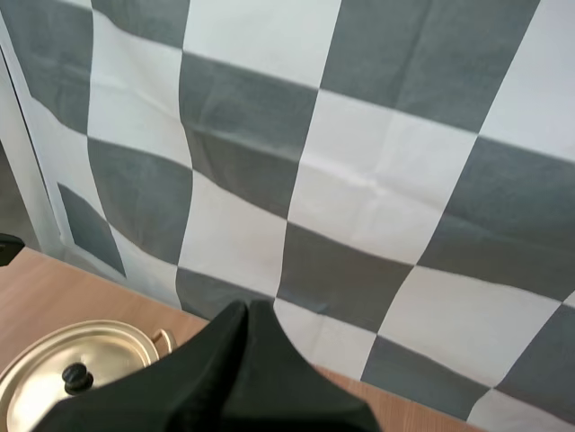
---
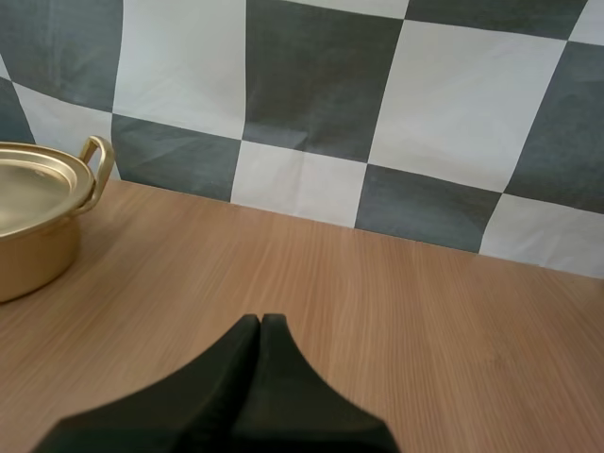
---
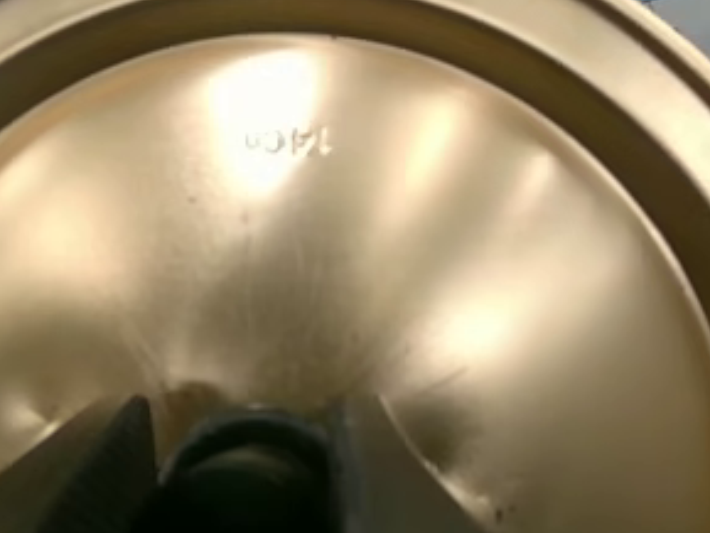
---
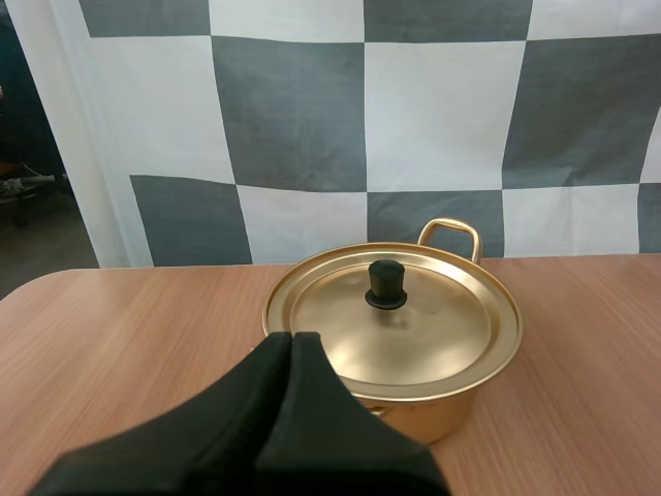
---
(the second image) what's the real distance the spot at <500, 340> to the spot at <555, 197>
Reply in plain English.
The segment joining the spot at <500, 340> and the spot at <555, 197> has a length of 18.5 cm.

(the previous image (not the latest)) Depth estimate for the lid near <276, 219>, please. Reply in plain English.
The lid near <276, 219> is at a depth of 14.3 cm.

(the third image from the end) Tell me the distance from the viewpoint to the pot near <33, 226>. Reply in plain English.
Seen from the camera, the pot near <33, 226> lies at a depth of 24.7 cm.

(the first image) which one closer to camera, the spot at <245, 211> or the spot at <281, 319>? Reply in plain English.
Measured from the camera, the closer of the spot at <245, 211> and the spot at <281, 319> is the spot at <245, 211>.

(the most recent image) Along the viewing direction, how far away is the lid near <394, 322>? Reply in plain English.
The estimated depth of the lid near <394, 322> from the camera is 25.1 cm.

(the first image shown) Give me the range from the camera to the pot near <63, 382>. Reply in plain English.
The depth of the pot near <63, 382> is 38.5 cm.

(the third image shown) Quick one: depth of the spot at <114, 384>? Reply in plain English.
The estimated depth of the spot at <114, 384> from the camera is 14.5 cm.

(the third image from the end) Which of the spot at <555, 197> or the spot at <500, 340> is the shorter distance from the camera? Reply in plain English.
Of the two, the spot at <555, 197> and the spot at <500, 340>, the one nearest the camera is the spot at <500, 340>.

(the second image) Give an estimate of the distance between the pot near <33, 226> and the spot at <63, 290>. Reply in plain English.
The vector from the pot near <33, 226> to the spot at <63, 290> has a length of 7.0 cm.

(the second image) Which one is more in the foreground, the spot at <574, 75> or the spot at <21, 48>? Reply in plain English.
Comparing how far the spot at <574, 75> and the spot at <21, 48> are from the camera, the nearer is the spot at <574, 75>.

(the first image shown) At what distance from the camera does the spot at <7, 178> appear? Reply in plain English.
From the look of it, the spot at <7, 178> is 109.3 cm from the camera.

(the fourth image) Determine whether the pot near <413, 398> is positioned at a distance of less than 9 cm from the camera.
no

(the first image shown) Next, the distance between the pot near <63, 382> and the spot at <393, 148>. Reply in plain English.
As the crow flies, the pot near <63, 382> to the spot at <393, 148> is 43.8 cm.

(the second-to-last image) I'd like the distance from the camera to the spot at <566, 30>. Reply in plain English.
The distance from the camera to the spot at <566, 30> is 13.4 cm.

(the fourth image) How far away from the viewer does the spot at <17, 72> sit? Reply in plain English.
The picture puts the spot at <17, 72> at a depth of 214.6 cm.

